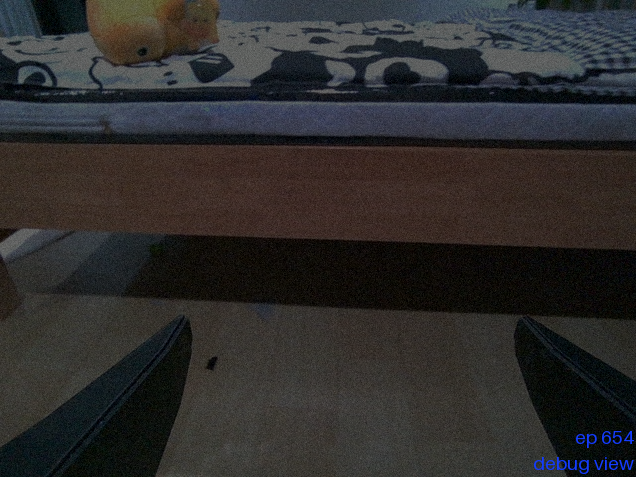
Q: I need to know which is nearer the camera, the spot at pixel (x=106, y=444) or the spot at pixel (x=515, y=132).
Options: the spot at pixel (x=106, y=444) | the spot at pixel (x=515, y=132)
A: the spot at pixel (x=106, y=444)
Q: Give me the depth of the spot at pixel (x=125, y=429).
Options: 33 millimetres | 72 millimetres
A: 72 millimetres
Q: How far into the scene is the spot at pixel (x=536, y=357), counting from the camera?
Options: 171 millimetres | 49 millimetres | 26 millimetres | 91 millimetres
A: 91 millimetres
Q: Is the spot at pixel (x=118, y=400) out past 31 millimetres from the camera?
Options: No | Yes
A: Yes
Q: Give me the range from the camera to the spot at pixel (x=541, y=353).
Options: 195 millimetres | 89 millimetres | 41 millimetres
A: 89 millimetres
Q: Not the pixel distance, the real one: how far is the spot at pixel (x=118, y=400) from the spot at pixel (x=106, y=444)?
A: 7 millimetres
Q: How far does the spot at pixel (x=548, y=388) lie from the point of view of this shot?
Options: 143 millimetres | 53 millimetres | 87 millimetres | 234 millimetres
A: 87 millimetres
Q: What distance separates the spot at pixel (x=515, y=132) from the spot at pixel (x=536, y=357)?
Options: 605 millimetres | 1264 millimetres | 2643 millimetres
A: 605 millimetres
